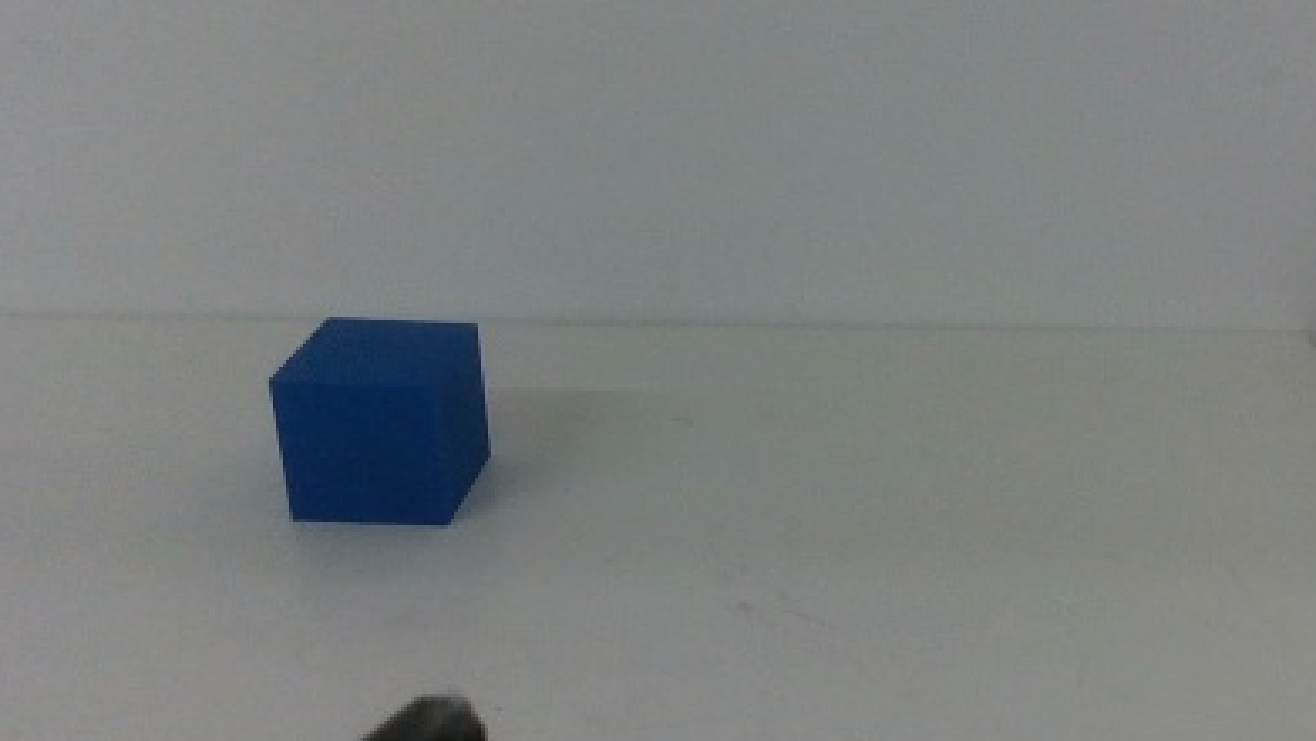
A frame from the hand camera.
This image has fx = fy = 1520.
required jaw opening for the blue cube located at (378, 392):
7 cm
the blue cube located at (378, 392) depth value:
48 cm
